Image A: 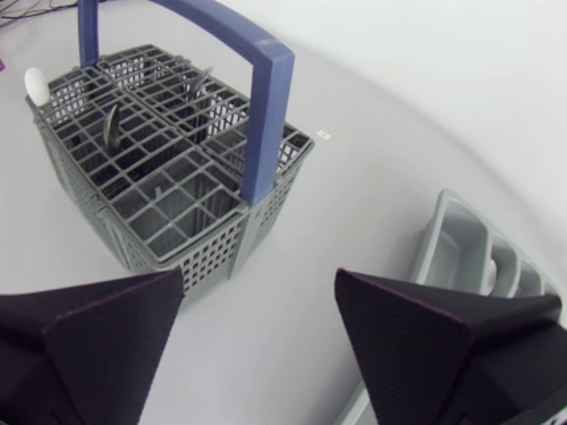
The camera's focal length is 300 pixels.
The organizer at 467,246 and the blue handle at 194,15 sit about sixteen inches from each other.
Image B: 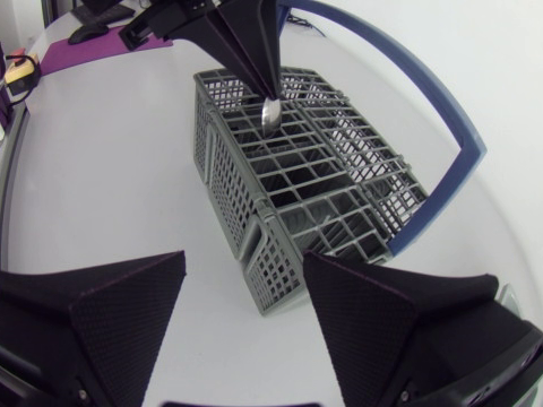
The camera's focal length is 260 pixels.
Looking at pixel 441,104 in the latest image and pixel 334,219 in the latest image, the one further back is pixel 334,219 in the latest image.
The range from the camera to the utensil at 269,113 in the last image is seven inches.
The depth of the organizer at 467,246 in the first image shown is fourteen inches.
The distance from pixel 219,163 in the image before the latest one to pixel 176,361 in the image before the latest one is six inches.
